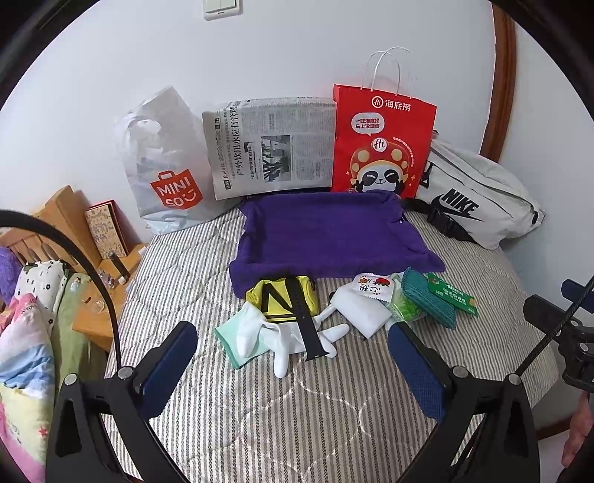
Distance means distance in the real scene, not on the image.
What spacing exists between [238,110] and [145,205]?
0.281 meters

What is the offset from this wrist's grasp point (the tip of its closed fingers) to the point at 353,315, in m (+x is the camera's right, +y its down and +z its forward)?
(0.083, 0.044, 0.169)

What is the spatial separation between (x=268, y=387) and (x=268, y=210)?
1.169ft

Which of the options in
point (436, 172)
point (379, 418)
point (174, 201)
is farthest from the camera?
point (436, 172)

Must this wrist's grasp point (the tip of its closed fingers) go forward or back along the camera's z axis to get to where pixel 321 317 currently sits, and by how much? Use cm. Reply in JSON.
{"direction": "forward", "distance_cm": 18.4}

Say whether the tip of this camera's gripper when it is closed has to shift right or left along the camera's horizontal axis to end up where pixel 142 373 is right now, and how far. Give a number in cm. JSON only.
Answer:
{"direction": "left", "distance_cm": 5.6}

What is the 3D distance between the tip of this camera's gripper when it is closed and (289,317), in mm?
189

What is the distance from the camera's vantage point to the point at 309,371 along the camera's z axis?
0.278m

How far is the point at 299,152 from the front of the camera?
1.460ft

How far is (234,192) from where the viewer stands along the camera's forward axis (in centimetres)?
43.3

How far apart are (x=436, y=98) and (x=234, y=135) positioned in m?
0.539

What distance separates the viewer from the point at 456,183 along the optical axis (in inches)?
16.48

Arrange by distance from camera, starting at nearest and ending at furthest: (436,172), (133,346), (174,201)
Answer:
(133,346) → (174,201) → (436,172)

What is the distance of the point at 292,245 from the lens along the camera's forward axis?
1.421ft

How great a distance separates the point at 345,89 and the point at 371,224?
29.3 cm

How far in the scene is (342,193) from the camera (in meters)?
0.500

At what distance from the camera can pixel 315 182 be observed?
494 millimetres

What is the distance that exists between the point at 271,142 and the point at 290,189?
12.0cm

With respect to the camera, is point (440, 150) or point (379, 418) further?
point (440, 150)

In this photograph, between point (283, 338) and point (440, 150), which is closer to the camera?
point (283, 338)

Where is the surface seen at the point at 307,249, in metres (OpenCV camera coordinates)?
(0.026, -0.015, 0.425)

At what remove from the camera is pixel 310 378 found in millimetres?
271

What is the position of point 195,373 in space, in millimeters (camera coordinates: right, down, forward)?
(-138, 163, 273)

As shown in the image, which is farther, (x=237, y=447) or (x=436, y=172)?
(x=436, y=172)

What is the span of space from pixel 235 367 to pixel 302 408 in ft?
0.342

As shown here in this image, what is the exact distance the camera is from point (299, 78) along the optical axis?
39.4cm

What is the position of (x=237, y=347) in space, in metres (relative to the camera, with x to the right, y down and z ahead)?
(-0.076, 0.123, 0.288)
